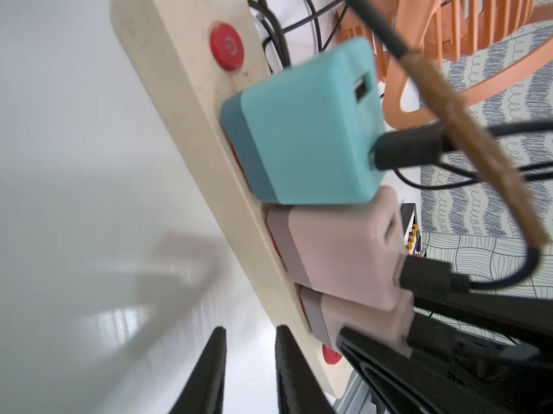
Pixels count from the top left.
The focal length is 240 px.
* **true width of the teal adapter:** 0.048 m
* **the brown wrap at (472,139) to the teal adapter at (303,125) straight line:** 0.037 m
